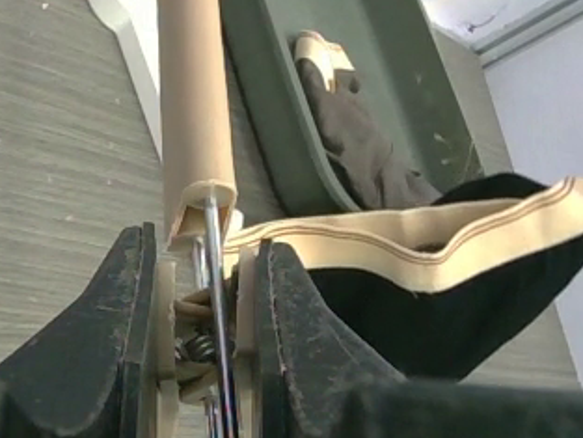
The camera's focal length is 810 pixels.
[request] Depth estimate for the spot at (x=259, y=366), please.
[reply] 9.2 cm
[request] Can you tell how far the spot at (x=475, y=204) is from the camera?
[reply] 50.6 cm
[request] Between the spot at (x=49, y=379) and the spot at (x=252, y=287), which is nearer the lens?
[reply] the spot at (x=49, y=379)
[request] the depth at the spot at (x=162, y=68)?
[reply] 16.0 cm
